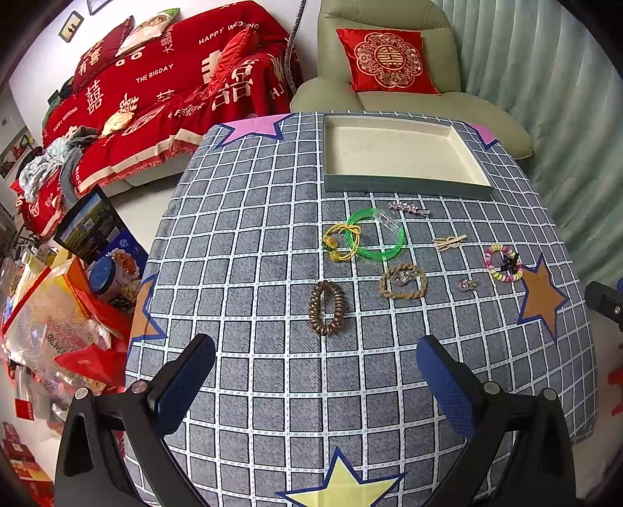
At what distance from the camera does the red-covered sofa seen at 156,98 appear? Measure in inches. Use a full sentence. From the lens, the red-covered sofa seen at 156,98 is about 38.9 inches away.
What is the distance between the star hair clip seen at 409,208 and the grey checked cloth seen at 273,273, measured point to point? Measure in inches. Use a full sentence. The distance from the star hair clip seen at 409,208 to the grey checked cloth seen at 273,273 is 8.1 inches.
Nearer to camera: the small charm seen at 466,285, or the star hair clip seen at 409,208? Use a full sentence. Of the two, the small charm seen at 466,285 and the star hair clip seen at 409,208, the one nearest the camera is the small charm.
The empty grey tray seen at 405,186 — depth? Measure in inches. Use a full sentence. The empty grey tray seen at 405,186 lies at roughly 12.7 inches from the camera.
checking depth order, the spot at pixel 443,249 or the spot at pixel 431,173 nearer the camera? Use a full sentence. Looking at the spot at pixel 443,249 and the spot at pixel 431,173, the camera sits closer to the spot at pixel 443,249.
